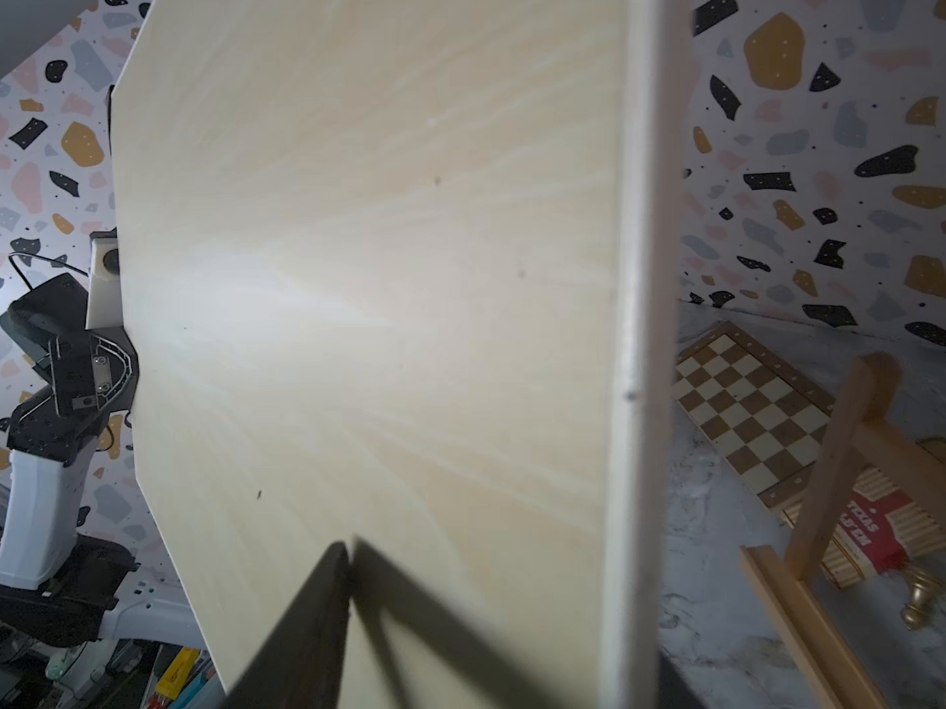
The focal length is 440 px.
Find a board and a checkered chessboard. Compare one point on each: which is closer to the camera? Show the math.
Board: at (400, 101), depth ≈ 6.9 cm
Checkered chessboard: at (761, 410), depth ≈ 49.7 cm
Compare the depths: 6.9 < 49.7
Closer to the camera: board
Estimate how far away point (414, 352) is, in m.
0.071
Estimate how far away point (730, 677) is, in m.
0.383
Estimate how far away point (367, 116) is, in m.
0.076
